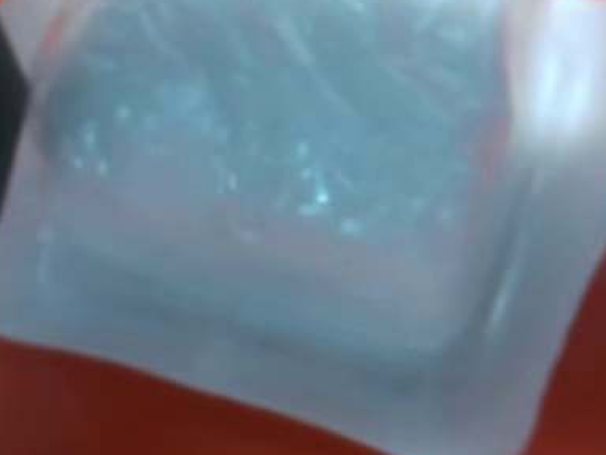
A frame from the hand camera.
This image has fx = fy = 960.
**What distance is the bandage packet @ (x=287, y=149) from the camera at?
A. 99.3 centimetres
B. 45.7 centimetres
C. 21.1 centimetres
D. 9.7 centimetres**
D

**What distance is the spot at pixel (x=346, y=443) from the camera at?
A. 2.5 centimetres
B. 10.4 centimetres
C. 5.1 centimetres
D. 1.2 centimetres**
B

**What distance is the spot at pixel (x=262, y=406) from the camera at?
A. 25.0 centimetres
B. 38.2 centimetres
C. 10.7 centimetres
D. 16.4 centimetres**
C

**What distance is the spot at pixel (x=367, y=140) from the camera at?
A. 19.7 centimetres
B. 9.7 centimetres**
B

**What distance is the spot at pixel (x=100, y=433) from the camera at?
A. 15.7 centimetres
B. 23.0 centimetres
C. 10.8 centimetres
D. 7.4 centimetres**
C

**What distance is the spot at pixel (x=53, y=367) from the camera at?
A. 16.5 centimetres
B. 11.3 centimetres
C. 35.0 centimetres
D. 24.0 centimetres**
B

